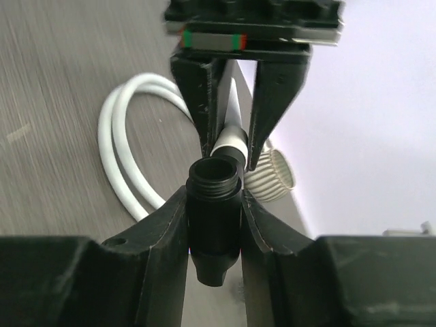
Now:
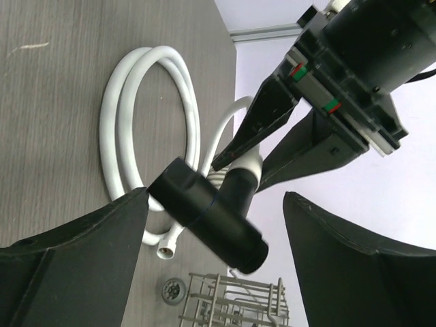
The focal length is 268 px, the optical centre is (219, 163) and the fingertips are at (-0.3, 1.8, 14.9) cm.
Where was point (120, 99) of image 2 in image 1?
[113, 138]
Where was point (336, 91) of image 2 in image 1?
[229, 27]
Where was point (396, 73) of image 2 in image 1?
out of view
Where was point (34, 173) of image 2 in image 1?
[59, 231]
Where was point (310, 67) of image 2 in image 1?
[189, 25]
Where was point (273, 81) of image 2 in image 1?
[175, 64]
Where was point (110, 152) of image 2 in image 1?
[121, 187]
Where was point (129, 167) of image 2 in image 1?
[146, 192]
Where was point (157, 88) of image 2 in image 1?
[151, 114]
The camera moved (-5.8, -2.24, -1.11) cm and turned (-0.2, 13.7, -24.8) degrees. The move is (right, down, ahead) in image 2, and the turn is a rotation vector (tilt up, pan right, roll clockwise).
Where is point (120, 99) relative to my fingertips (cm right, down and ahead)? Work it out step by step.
Same point in image 1: (113, 138)
Lens distortion: small
With the camera's turn undone = (113, 138) rotated by (0.2, -13.7, 24.8) degrees = (56, 71)
Shift in x = 56 - 120 = -64 px
Pixels from centre = 56 - 219 = -163 px
Depth = (focal length * move right - pixels from centre * move ahead) / shift = (268 * (-5.8) - (-163) * (-1.11)) / (-64) = (-1554.4 - 180.93) / (-64) = -1735.33 / (-64) = 27.1 cm
Right of the camera = (x - centre x) * depth / focal length = (120 - 219) * 27.1 / 268 = -10.0 cm
Down from the camera = (y - centre y) * depth / focal length = (99 - 163) * 27.1 / 268 = -6.5 cm
Offset = (right, down, depth) - fingertips = (-10.0, -6.5, 27.1) - (-0.3, 1.8, 14.9) = (-9.7, -8.3, 12.2) cm
Would the fingertips close on that exact spot? no
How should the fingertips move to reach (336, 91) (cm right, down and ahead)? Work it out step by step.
Same point in image 1: (229, 27)
Lens distortion: small
With the camera's turn undone = (229, 27) rotated by (0.2, -13.7, 24.8) degrees = (223, 30)
Shift in x = 223 - 336 = -113 px
Pixels from centre = 223 - 219 = 4 px
Depth = (focal length * move right - pixels from centre * move ahead) / shift = (268 * (-5.8) - 4 * (-1.11)) / (-113) = (-1554.4 - (-4.44)) / (-113) = -1549.96 / (-113) = 13.7 cm
Right of the camera = (x - centre x) * depth / focal length = (336 - 219) * 13.7 / 268 = 6.0 cm
Down from the camera = (y - centre y) * depth / focal length = (91 - 163) * 13.7 / 268 = -3.7 cm
Offset = (right, down, depth) - fingertips = (6.0, -3.7, 13.7) - (-0.3, 1.8, 14.9) = (6.3, -5.5, -1.2) cm
Would the fingertips close on that exact spot? no
